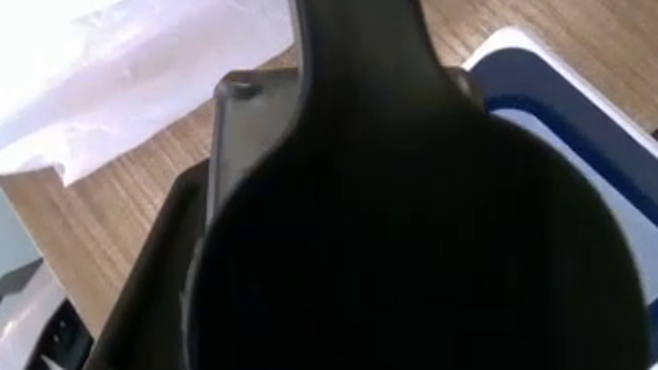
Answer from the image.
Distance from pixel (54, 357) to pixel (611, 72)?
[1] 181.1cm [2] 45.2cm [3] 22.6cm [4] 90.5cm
[4] 90.5cm
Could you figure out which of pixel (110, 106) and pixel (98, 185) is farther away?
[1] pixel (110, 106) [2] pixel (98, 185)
[2] pixel (98, 185)
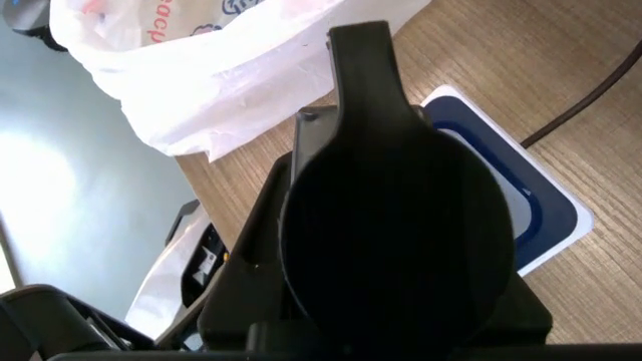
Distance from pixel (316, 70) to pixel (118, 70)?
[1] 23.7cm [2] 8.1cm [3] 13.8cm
[3] 13.8cm
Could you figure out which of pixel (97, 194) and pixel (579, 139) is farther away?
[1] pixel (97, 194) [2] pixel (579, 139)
[1] pixel (97, 194)
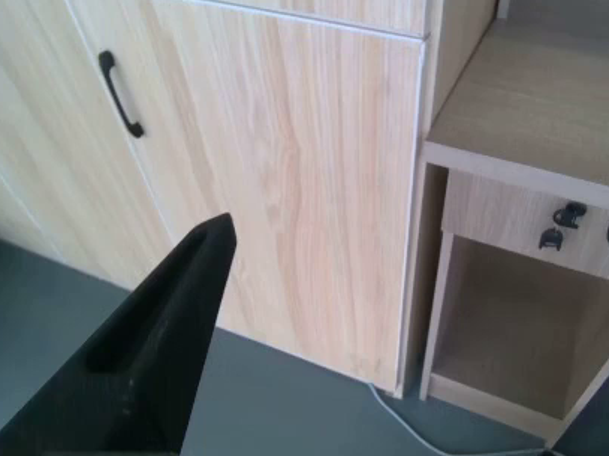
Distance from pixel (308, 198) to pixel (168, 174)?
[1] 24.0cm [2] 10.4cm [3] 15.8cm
[1] 24.0cm
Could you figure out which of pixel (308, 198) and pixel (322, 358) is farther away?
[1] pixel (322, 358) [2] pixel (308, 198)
[1] pixel (322, 358)
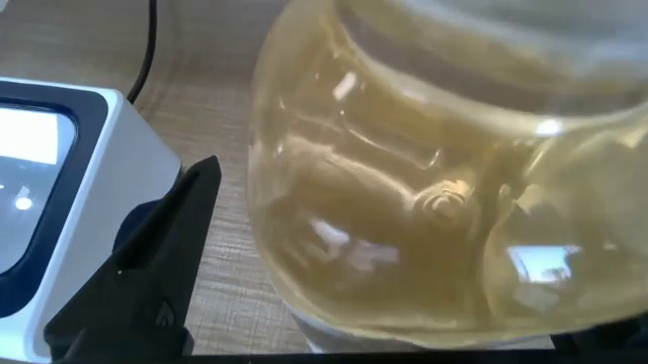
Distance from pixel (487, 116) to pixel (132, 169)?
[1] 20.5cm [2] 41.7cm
[1] 20.5cm
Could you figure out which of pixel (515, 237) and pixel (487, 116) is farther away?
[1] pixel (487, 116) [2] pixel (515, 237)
[1] pixel (487, 116)
